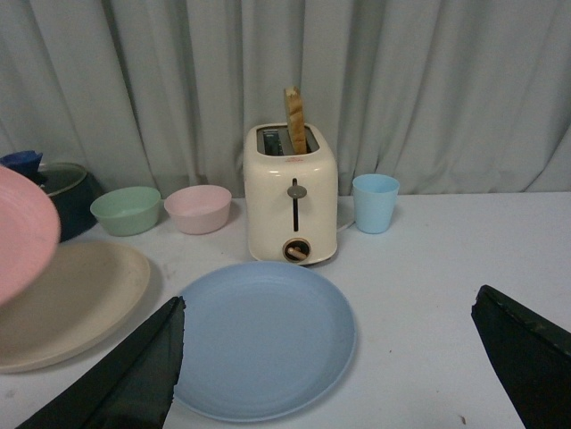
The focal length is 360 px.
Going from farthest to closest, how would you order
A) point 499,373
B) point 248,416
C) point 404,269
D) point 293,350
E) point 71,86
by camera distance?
point 71,86 > point 404,269 > point 293,350 > point 248,416 > point 499,373

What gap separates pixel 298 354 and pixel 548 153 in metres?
0.628

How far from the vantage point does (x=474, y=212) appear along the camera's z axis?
664 millimetres

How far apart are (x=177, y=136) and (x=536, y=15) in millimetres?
608

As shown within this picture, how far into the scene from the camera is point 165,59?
0.563m

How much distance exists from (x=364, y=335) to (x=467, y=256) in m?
0.244

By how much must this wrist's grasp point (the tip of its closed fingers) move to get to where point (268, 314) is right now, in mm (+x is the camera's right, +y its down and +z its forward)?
(-29, 96, 343)

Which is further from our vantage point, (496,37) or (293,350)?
(496,37)

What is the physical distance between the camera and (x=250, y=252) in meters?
0.536

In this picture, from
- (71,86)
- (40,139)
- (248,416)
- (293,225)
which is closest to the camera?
(248,416)

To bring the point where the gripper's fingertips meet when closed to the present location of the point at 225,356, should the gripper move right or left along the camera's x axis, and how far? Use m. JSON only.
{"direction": "left", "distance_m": 0.075}

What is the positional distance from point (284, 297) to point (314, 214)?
0.118 m

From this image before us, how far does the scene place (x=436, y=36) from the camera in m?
0.553

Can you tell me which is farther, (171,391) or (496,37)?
(496,37)

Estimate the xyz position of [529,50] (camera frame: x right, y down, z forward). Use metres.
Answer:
(0.391, -0.270, 0.564)

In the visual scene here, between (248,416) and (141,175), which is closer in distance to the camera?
(248,416)

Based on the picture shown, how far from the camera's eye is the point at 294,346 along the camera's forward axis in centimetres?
40.0

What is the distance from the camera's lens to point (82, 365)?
0.387 metres

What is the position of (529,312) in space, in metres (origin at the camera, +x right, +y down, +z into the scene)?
(0.058, 0.022, 0.084)

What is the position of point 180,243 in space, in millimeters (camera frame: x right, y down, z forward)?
(-176, 41, 594)

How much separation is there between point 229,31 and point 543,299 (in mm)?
592

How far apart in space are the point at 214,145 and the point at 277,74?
0.167 metres

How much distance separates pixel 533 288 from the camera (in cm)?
48.6

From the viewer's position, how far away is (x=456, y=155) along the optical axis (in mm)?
665

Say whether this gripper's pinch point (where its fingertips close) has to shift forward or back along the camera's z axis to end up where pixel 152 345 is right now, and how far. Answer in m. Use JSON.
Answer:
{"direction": "back", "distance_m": 0.021}

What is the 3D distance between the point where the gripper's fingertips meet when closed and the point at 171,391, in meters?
0.044

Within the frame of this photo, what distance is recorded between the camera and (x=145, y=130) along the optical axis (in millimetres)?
647
